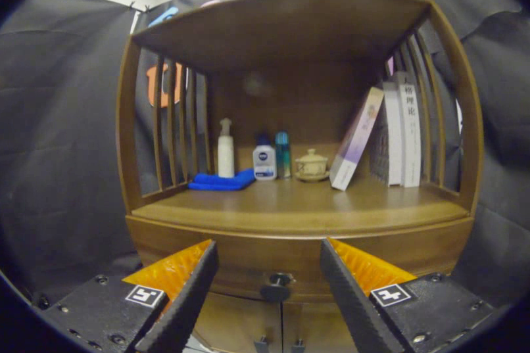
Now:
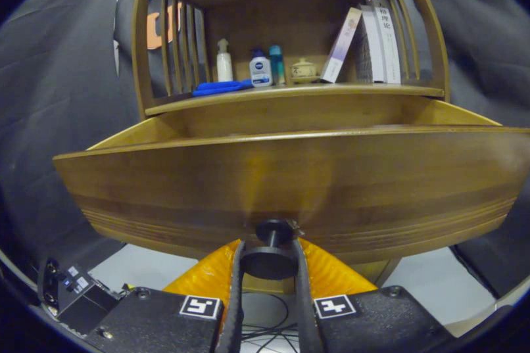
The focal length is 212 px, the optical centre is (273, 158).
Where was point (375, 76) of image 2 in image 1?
[391, 178]
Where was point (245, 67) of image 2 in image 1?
[248, 155]
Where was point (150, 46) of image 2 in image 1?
[156, 104]
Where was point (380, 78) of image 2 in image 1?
[397, 181]
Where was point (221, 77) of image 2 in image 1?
[221, 166]
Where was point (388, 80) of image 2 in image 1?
[406, 184]
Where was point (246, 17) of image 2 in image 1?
[252, 90]
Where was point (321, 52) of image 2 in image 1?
[333, 139]
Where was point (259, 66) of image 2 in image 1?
[263, 156]
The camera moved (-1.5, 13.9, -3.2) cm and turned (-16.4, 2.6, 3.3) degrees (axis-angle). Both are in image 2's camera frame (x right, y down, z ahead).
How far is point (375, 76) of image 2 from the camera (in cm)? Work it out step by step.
Same point in image 1: (391, 178)
Lens distortion: too large to triangulate
Depth by eye ≈ 41.3 cm
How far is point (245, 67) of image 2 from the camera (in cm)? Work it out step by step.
Same point in image 1: (248, 155)
Lens distortion: too large to triangulate
Depth by eye ≈ 59.9 cm
